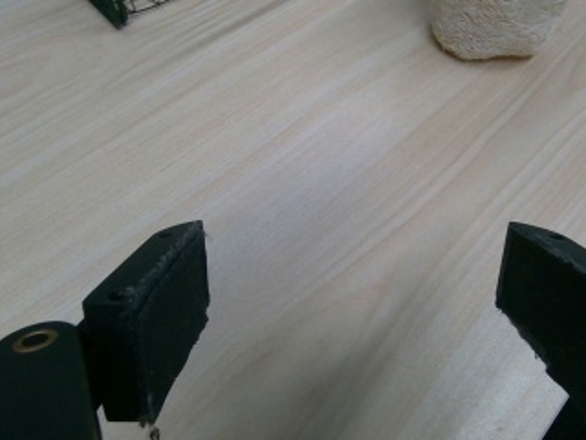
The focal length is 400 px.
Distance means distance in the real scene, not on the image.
range the spot at <548, 145> to the spot at <176, 314>: 0.173 meters
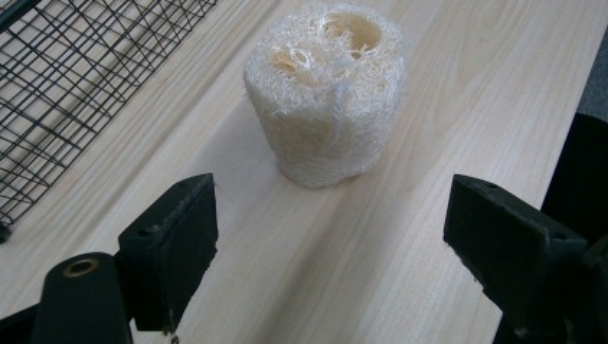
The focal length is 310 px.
range the spot at <87, 320> to the spot at <206, 23>: 0.215 meters
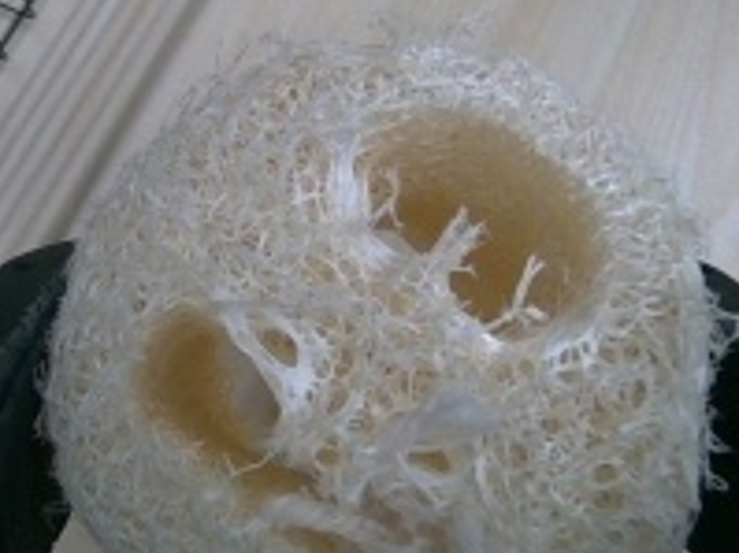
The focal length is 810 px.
range the spot at <607, 499> to the spot at <399, 402>: 0.019 meters
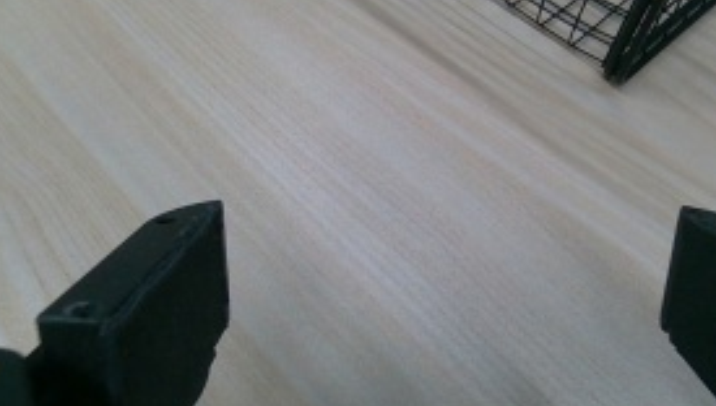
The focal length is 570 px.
range the spot at <503, 191> to the spot at <464, 305>: 0.036 meters
